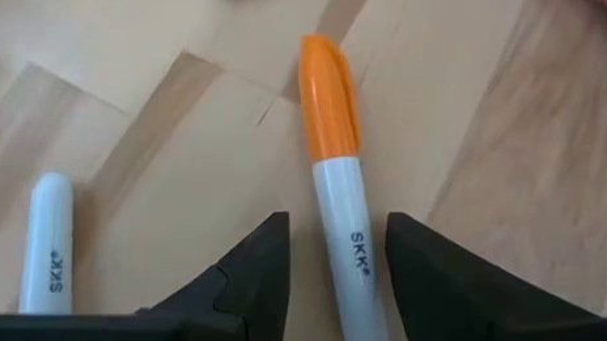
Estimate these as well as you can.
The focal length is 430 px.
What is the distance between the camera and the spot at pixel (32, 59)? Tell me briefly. The spot at pixel (32, 59) sits about 13.0 centimeters away.
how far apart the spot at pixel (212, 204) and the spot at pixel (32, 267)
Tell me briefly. Roughly 4.6 centimeters.
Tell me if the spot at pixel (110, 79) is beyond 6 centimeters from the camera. Yes
